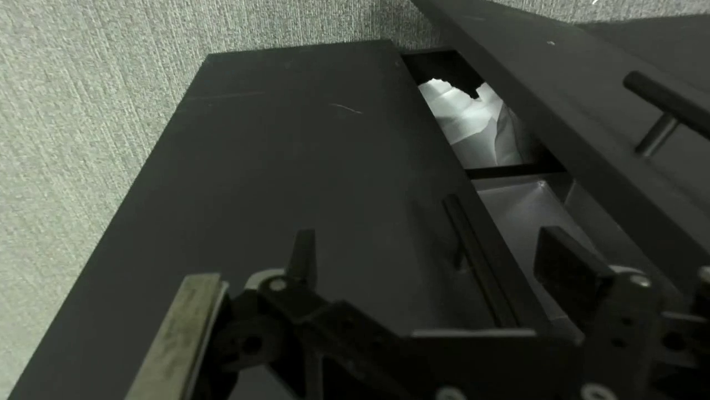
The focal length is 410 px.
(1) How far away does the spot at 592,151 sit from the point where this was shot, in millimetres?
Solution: 212 millimetres
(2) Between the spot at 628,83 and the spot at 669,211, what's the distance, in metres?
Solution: 0.104 metres
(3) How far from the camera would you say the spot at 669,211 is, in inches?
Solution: 6.6 inches
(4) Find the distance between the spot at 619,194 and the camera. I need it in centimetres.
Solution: 19.2 centimetres
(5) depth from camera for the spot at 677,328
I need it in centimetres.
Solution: 11.1 centimetres
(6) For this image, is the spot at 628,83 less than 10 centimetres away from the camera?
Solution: no
